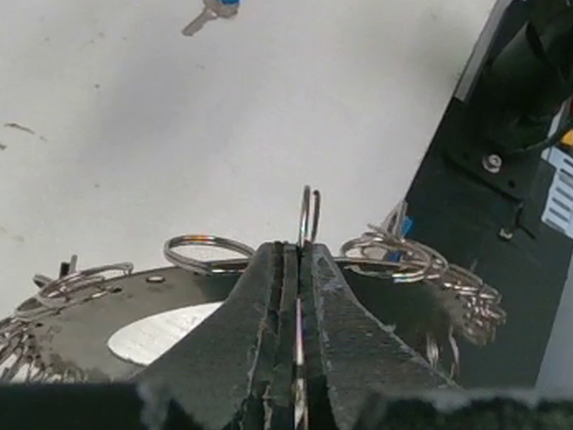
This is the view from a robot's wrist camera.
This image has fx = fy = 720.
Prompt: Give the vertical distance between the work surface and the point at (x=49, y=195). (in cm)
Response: 0.0 centimeters

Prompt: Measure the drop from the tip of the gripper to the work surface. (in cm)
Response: 26.6 centimeters

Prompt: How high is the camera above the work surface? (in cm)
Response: 39.9 centimeters

